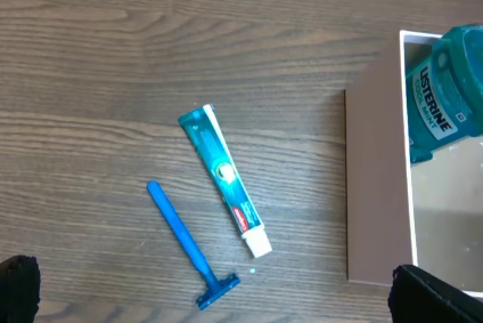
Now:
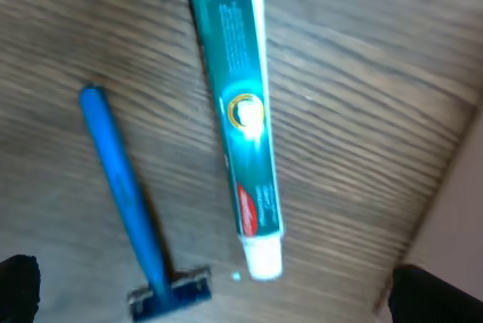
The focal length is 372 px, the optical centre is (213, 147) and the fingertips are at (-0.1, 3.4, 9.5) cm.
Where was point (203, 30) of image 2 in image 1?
[195, 143]
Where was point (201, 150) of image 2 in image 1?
[211, 201]
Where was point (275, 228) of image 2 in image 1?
[258, 223]
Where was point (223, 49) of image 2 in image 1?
[206, 148]
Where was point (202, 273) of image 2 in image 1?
[231, 270]
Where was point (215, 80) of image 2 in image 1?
[207, 162]
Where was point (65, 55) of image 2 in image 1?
[137, 172]
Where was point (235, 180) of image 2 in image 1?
[230, 205]
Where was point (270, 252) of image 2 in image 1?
[260, 238]
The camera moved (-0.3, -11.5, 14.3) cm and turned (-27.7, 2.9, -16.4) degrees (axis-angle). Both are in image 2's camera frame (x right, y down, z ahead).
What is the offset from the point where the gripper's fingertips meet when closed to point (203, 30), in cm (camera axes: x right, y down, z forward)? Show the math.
In image 1: (195, 143)
Lens distortion: small
Corrected for the turn = (195, 143) rotated by (27.7, -2.9, 16.4) degrees = (203, -60)
Parallax in y = -60 - 30 = -90 px
Pixels from centre = -60 - 147 = -207 px
Depth = (focal length · move down - pixels from centre · move ahead) / parallax = (372 · (-11.5) - (-207) · 14.3) / (-90) = (-4278 - (-2960.1)) / (-90) = -1317.9 / (-90) = 14.6 cm
Right of the camera = (x - centre x) · depth / focal length = (203 - 213) · 14.6 / 372 = -0.4 cm
Down from the camera = (y - centre y) · depth / focal length = (30 - 147) · 14.6 / 372 = -4.6 cm
From the fingertips = (right, down, depth) - fingertips = (-0.4, -4.6, 14.6) - (-0.1, 3.4, 9.5) = (-0.3, -8.0, 5.1) cm
Between the fingers? no
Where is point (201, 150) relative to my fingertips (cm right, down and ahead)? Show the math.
In image 1: (211, 201)
Lens distortion: small
Corrected for the turn = (211, 201) rotated by (27.7, -2.9, 16.4) degrees = (202, 12)
Parallax in y = 12 - 150 = -138 px
Pixels from centre = 12 - 147 = -135 px
Depth = (focal length · move down - pixels from centre · move ahead) / parallax = (372 · (-11.5) - (-135) · 14.3) / (-138) = (-4278 - (-1930.5)) / (-138) = -2347.5 / (-138) = 17.0 cm
Right of the camera = (x - centre x) · depth / focal length = (201 - 213) · 17.0 / 372 = -0.5 cm
Down from the camera = (y - centre y) · depth / focal length = (150 - 147) · 17.0 / 372 = 0.1 cm
From the fingertips = (right, down, depth) - fingertips = (-0.5, 0.1, 17.0) - (-0.1, 3.4, 9.5) = (-0.4, -3.3, 7.5) cm
Between the fingers? no
